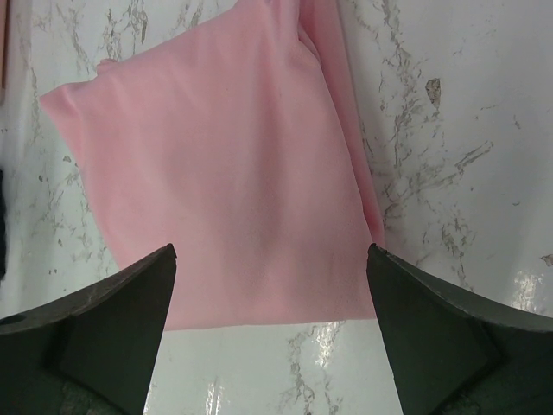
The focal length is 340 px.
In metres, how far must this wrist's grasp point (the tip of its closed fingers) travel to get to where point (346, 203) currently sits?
0.049

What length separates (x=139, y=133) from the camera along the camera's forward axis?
0.231 m

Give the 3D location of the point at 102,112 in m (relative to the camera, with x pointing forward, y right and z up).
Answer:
(0.240, -0.124, 0.068)

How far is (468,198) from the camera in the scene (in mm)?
166

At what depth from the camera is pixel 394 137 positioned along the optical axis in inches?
7.27

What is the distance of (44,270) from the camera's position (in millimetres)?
387

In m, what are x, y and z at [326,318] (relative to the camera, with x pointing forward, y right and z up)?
(0.178, 0.027, -0.058)

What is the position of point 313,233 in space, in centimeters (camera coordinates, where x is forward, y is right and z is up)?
(17.8, 2.0, -1.3)

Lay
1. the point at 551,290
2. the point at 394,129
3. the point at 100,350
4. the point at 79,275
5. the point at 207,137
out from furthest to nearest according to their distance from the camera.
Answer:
the point at 79,275 → the point at 207,137 → the point at 394,129 → the point at 551,290 → the point at 100,350

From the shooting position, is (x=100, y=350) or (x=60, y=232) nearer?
(x=100, y=350)

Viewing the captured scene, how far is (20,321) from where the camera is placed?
0.073 meters

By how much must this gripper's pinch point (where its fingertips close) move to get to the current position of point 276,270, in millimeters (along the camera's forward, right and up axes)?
(35, 3, -13)

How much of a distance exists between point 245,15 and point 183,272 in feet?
0.527

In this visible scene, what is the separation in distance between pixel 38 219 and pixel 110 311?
0.385m

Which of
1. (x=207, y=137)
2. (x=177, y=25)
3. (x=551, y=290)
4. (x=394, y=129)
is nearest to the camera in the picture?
(x=551, y=290)

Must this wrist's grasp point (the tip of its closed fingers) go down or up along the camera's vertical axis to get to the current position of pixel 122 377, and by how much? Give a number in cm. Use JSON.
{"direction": "down", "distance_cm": 2.8}

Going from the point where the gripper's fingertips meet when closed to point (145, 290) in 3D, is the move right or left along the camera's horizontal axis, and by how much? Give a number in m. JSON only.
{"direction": "left", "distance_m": 0.042}

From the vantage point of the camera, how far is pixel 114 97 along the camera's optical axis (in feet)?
0.771

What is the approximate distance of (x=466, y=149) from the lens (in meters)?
0.167

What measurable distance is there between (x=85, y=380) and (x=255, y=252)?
11.5cm

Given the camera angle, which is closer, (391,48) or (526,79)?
(526,79)

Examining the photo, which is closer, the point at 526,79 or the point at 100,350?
the point at 100,350

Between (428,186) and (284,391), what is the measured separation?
0.516 ft

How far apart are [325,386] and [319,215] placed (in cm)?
11.0

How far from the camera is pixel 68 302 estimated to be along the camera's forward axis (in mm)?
88

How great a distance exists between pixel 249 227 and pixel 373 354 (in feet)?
0.330

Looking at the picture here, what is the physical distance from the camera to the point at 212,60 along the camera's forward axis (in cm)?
20.3
